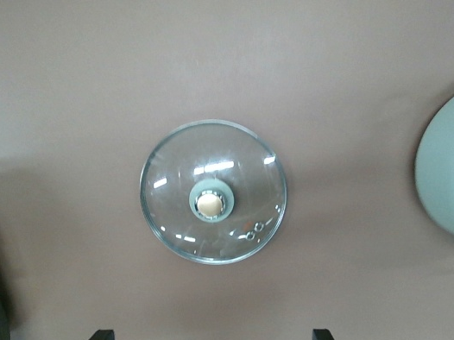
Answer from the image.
1. which way does the pot at column 449, row 181 need to move to get to the lid? left or right?
left
2. Is the lid too wide to grasp if the fingers open to 10 centimetres? (yes/no)
yes
